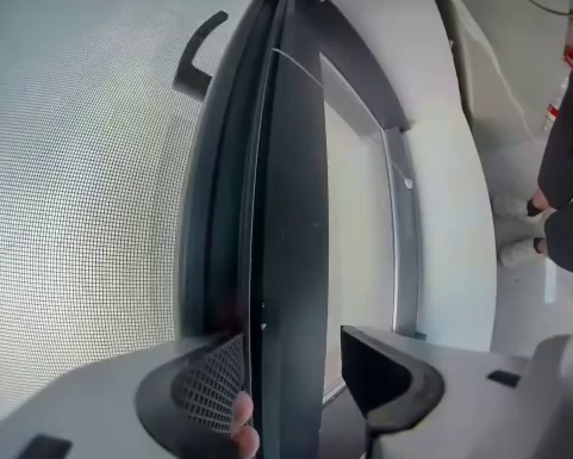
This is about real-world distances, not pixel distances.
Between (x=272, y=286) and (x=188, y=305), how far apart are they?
47 mm

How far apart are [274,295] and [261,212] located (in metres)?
0.05

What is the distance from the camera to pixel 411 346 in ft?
0.17

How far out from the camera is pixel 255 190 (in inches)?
4.16

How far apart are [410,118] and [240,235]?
917 millimetres

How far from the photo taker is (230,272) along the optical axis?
3.73 inches

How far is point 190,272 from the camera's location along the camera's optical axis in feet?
0.27

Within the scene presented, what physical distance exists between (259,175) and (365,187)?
514mm

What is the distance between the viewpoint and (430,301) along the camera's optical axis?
1.719 ft

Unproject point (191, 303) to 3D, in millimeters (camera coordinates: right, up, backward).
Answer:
(-49, -37, -81)

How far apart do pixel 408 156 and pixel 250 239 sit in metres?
0.84

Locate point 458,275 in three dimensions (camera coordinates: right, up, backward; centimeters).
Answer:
(61.6, -15.5, -47.8)

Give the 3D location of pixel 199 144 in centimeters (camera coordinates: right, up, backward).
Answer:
(-5.0, 4.9, -9.4)

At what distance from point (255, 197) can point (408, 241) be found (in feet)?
2.23

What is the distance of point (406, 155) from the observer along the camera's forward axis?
66.6cm

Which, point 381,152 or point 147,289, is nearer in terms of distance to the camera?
point 147,289

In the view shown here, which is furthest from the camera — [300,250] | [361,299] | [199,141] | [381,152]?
[381,152]

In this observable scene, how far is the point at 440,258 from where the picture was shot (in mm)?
532

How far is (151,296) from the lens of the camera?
4.51 inches

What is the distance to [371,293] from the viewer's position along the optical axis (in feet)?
1.56

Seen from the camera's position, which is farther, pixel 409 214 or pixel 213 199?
pixel 409 214

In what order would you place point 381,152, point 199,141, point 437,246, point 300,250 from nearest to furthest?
point 199,141
point 300,250
point 437,246
point 381,152

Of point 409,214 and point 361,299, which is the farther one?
point 409,214
